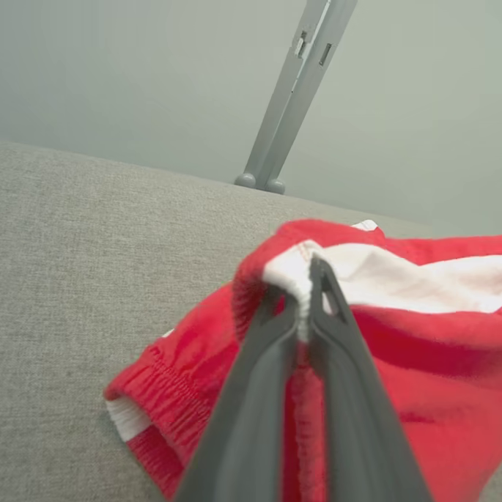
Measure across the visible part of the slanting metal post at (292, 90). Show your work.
True span ≈ 6.9 cm
Endpoints: (276, 84), (312, 98)
Span in pixels = √((312 - 276)² + (98 - 84)²) = 39 px
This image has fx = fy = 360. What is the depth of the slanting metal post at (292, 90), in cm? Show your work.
Depth = focal length · true span / span in pixels = 360 · 6.9 / 39 = 63.7 cm
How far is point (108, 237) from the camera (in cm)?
23.0
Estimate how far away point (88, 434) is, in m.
0.141
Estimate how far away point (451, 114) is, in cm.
74.8
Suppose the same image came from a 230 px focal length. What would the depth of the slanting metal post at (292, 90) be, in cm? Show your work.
Depth = focal length · true span / span in pixels = 230 · 6.9 / 39 = 40.7 cm
